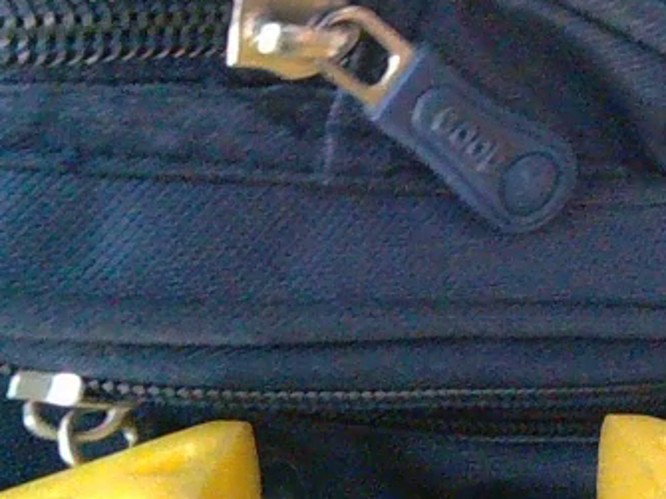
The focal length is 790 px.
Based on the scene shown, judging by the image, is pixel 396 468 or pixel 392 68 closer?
pixel 392 68

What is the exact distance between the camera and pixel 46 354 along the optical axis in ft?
0.287

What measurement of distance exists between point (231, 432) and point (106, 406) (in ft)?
0.046

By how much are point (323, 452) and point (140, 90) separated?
1.94 inches

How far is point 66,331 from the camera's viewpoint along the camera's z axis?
0.085 metres

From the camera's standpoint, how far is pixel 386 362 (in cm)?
9.3

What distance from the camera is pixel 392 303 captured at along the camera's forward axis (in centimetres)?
9.2

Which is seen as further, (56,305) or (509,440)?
(509,440)

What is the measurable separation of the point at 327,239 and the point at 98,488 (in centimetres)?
3.4

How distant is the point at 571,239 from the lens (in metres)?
0.100

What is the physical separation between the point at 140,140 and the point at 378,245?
0.095 ft

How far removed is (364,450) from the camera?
10.2cm

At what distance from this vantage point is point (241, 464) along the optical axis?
0.296ft

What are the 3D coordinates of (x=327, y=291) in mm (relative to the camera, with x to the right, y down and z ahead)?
(-1, 5, 90)

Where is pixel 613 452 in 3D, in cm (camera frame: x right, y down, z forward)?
(3.1, 2.2, 8.6)

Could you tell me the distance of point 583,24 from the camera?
89 millimetres

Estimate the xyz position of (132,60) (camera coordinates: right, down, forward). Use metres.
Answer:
(-0.021, -0.020, 0.084)

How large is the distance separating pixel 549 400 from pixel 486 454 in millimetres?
12

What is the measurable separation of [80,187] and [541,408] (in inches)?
2.44

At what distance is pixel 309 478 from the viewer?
0.103 m
